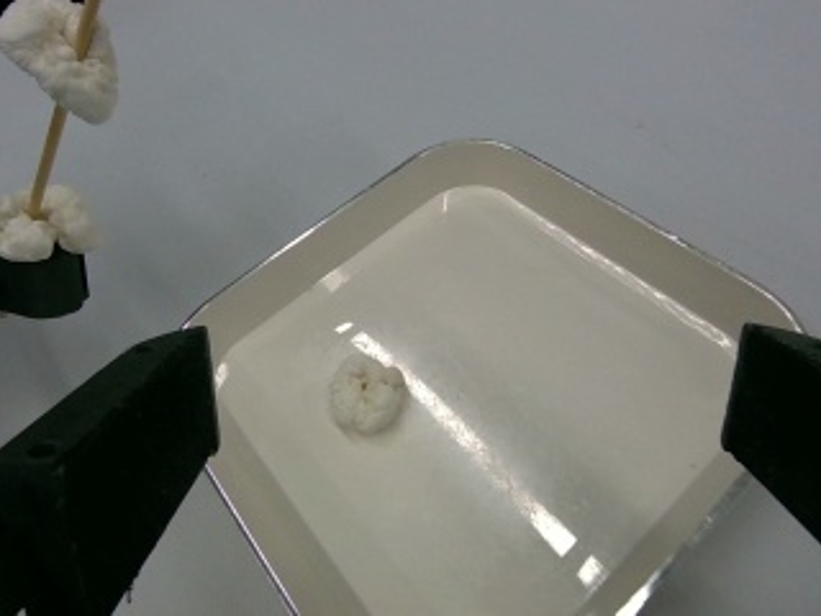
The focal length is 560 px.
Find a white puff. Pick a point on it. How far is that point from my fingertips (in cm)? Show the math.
Where the fingertips would meet: pixel (461, 340), depth: about 11.2 cm
White puff: pixel (368, 386), depth: about 16.8 cm
Forward = object depth - fingertip depth = 16.8 - 11.2 = 5.6 cm
Right of the fingertips: about -2.4 cm
Down from the fingertips: about 1.7 cm
Straight-line distance = sqrt(forward^2 + right^2 + down^2) = sqrt(5.6^2 + (-2.4)^2 + 1.7^2) = 6.3 cm
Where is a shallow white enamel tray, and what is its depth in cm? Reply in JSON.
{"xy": [522, 506], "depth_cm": 15.0}
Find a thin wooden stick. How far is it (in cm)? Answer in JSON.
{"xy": [42, 180], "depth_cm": 13.8}
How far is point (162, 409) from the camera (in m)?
0.075
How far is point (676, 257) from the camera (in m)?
0.173
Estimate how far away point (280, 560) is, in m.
0.146
